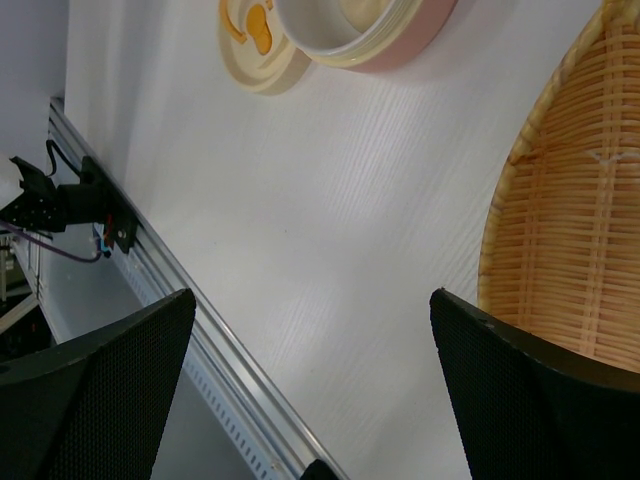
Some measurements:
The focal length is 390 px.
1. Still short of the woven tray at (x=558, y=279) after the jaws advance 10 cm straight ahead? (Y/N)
N
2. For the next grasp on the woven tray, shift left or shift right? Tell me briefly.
For the woven tray, it's right.
